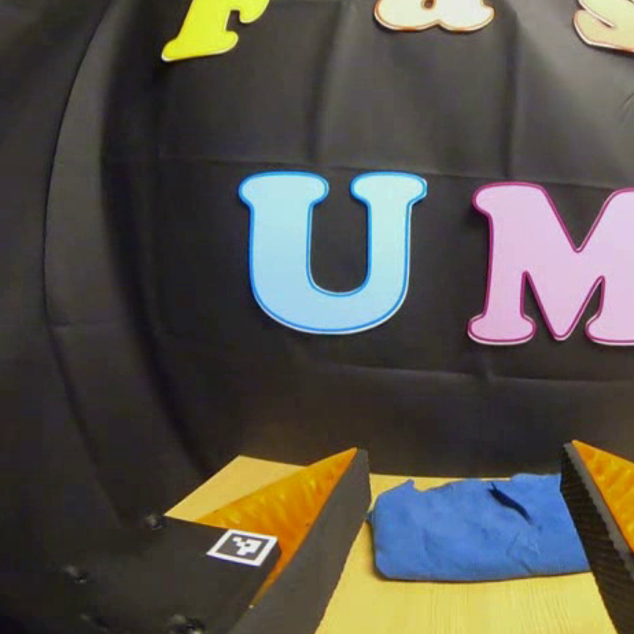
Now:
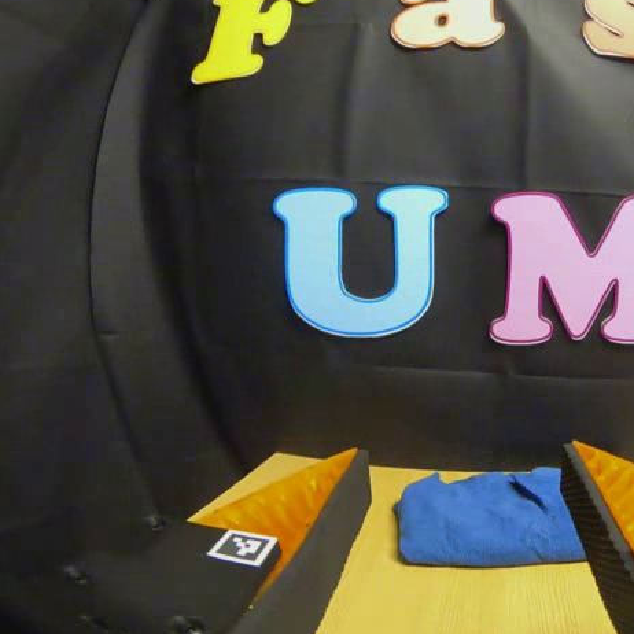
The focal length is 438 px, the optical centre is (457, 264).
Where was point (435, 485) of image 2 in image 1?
[410, 493]
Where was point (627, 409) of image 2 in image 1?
[610, 413]
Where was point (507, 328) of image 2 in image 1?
[486, 326]
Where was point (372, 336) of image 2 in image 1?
[342, 333]
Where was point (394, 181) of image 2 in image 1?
[370, 167]
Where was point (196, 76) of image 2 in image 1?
[167, 52]
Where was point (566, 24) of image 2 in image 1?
[557, 12]
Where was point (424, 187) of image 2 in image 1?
[402, 174]
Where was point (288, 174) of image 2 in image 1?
[258, 158]
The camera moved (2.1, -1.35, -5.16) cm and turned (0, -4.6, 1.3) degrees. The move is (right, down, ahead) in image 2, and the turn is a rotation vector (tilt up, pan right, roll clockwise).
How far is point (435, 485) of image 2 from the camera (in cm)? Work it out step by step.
In image 1: (410, 493)
Lens distortion: too large to triangulate
Depth by eye ~ 69.6 cm
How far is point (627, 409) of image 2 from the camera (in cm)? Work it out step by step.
In image 1: (610, 413)
Lens distortion: too large to triangulate
Depth by eye ~ 76.2 cm
